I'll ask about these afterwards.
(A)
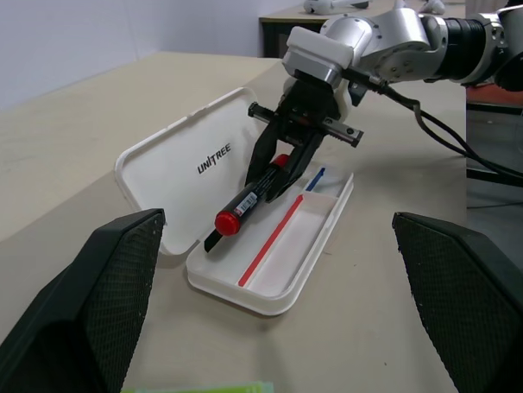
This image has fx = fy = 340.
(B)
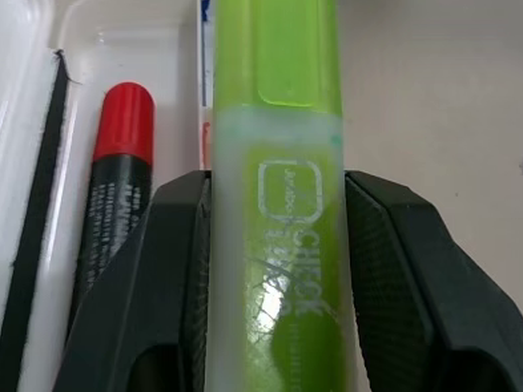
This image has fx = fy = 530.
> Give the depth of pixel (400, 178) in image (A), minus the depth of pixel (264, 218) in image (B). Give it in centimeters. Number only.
28.6
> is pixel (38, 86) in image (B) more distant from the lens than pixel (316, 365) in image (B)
yes
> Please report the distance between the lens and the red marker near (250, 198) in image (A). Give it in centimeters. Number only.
27.4
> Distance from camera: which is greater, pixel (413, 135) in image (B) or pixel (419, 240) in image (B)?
pixel (413, 135) in image (B)
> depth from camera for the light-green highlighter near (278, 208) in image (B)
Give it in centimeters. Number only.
8.8
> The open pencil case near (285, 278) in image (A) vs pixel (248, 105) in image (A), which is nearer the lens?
open pencil case near (285, 278) in image (A)
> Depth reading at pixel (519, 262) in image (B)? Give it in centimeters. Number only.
16.1
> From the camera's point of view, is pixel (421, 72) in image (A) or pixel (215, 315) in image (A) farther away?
pixel (421, 72) in image (A)
